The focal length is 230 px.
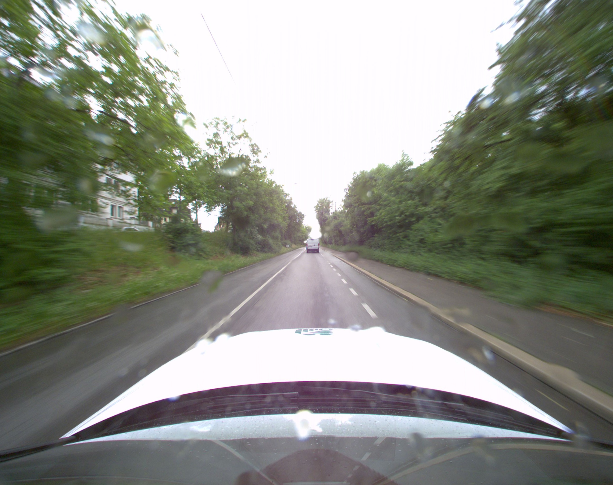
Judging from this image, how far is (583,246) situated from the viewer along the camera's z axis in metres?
5.30

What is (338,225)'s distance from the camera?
33.3m

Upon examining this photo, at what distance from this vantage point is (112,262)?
9.52 m

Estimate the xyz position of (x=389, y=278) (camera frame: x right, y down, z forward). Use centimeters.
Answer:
(286, 135, 833)

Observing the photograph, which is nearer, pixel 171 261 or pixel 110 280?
pixel 110 280

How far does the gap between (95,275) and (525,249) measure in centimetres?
1320

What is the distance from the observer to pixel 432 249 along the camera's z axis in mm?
9649

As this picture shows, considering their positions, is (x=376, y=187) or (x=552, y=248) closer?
(x=552, y=248)

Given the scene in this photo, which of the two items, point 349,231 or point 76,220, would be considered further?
point 349,231

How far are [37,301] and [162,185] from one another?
6.05 metres

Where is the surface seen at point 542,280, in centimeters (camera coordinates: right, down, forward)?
(498, 84, 493)

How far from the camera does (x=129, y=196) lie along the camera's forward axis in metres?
13.1

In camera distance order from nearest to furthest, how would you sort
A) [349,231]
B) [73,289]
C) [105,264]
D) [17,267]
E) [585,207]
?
[585,207], [17,267], [73,289], [105,264], [349,231]

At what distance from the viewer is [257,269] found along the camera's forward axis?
15.2 metres

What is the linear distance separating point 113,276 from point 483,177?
12.1m

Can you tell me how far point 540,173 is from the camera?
5315 mm

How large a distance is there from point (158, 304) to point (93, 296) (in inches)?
59.9

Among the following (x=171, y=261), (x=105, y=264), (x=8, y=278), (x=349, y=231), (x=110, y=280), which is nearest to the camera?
(x=8, y=278)

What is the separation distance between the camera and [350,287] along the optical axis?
7622mm

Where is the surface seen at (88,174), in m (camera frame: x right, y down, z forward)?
(-6.25, -1.86, 6.46)

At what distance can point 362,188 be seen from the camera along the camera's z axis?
55.7ft

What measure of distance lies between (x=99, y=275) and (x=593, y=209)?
12.4m

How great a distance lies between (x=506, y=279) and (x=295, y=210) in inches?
2598
